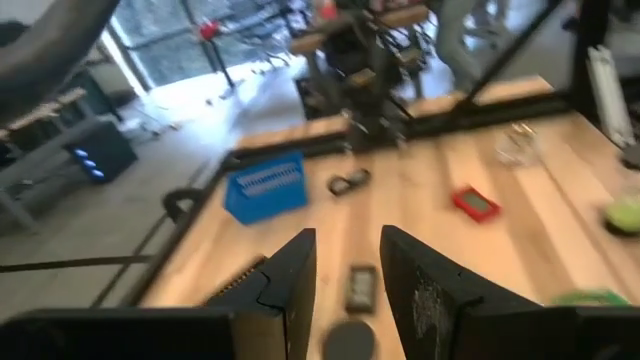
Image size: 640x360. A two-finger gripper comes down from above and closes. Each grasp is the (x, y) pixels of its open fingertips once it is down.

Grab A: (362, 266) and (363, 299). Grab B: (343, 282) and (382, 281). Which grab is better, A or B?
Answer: B

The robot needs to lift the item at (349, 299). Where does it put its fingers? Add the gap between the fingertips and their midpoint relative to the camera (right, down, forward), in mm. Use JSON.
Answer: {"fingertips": [[359, 263], [371, 322]], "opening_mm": 88, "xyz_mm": [53, 133, 401]}

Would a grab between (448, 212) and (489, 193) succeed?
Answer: Yes

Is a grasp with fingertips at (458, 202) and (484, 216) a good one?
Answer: No

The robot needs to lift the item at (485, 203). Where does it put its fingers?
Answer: [[453, 219], [500, 198]]

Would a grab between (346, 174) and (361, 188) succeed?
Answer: Yes

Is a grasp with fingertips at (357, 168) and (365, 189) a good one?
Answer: Yes

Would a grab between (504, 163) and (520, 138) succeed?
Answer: Yes

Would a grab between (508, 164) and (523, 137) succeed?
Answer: Yes

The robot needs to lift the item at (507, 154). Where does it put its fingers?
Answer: [[488, 152], [548, 146]]

